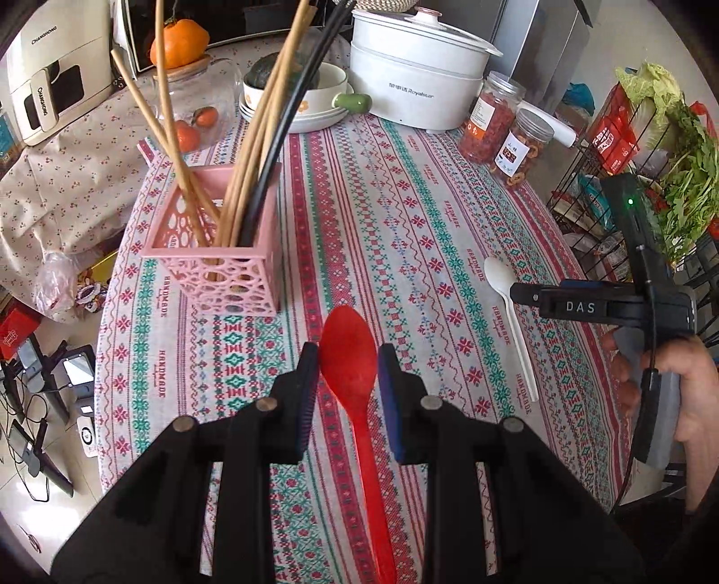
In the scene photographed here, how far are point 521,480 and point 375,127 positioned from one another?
43.9cm

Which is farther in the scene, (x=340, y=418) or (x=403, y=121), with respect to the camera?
(x=403, y=121)

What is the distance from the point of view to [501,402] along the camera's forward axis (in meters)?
0.20

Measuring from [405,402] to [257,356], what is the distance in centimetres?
15.2

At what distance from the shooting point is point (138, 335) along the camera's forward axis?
191 millimetres

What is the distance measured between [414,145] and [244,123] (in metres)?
0.26

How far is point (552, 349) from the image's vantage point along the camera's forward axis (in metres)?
0.22

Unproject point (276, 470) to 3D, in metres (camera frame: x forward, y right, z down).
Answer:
(0.159, -0.050, 0.134)

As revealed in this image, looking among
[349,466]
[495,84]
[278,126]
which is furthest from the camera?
[495,84]

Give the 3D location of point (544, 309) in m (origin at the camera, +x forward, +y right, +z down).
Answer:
(0.151, 0.133, 0.018)

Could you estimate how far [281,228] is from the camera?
0.26 metres

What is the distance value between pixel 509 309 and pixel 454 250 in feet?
0.28

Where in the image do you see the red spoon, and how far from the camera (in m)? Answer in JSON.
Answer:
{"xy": [349, 355], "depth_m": 0.118}

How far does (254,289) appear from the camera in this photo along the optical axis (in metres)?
0.17

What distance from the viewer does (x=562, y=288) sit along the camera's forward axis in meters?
0.14

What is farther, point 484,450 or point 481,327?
point 481,327

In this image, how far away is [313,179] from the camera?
0.30 metres

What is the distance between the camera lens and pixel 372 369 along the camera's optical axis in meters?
0.12
